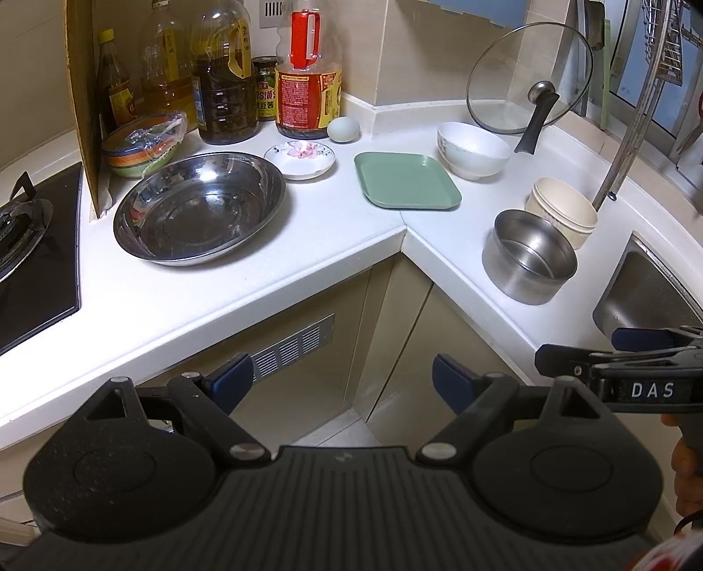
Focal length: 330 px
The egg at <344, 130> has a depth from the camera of 49.5 cm.
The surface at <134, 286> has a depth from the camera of 29.8 cm.
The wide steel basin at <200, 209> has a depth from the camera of 37.6 cm.
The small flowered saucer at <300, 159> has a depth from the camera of 46.9 cm.
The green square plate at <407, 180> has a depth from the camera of 45.0 cm.
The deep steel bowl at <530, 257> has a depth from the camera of 37.2 cm.
